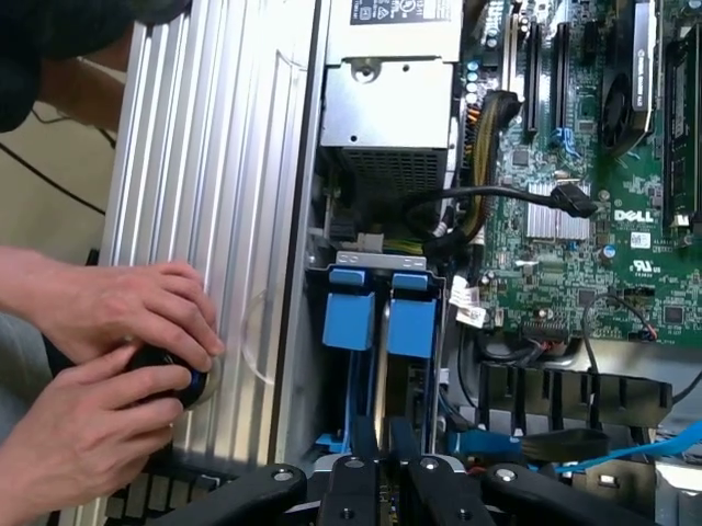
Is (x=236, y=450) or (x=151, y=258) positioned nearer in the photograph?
(x=236, y=450)

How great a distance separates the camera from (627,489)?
0.754 ft

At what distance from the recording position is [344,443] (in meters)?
0.225

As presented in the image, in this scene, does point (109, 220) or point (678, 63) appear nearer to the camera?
point (678, 63)

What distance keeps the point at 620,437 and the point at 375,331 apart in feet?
0.502

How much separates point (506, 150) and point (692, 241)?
0.485ft

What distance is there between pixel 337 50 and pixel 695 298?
30.2 centimetres

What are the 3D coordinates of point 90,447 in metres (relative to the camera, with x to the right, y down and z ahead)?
(-0.178, 0.123, 0.293)

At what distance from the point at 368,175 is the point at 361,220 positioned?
0.137 feet

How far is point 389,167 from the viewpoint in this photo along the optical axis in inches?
9.26

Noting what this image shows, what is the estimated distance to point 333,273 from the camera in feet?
0.692

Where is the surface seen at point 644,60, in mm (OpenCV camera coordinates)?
(183, -129, 265)

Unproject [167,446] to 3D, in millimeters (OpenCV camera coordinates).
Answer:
(-166, 162, 388)

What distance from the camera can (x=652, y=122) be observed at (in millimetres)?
318

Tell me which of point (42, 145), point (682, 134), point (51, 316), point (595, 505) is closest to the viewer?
point (595, 505)

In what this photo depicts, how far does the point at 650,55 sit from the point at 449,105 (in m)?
0.160

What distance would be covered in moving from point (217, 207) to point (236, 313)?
0.104m

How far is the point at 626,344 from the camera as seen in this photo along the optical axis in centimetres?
32.6

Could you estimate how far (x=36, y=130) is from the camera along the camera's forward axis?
1.556m

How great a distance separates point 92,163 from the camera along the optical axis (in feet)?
4.928

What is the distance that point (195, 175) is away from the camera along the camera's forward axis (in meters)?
0.421

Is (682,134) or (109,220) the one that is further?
(109,220)

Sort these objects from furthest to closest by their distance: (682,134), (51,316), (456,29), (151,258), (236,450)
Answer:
(151,258)
(236,450)
(51,316)
(682,134)
(456,29)
